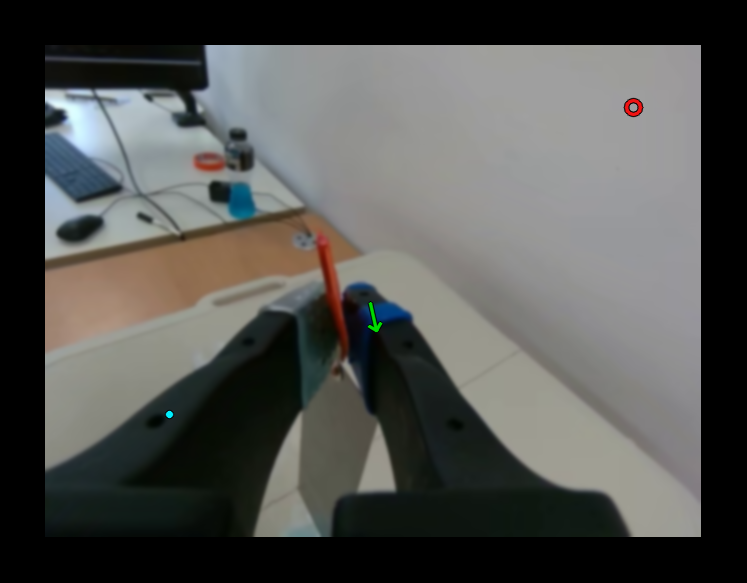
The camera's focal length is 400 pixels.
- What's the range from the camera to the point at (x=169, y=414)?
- 65 millimeters, roughly.
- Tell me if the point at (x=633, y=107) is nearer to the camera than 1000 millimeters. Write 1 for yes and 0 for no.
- 1
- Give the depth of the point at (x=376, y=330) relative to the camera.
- Roughly 99 millimeters from the viewpoint.
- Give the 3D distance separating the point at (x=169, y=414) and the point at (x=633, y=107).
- Somewhere around 606 millimeters.
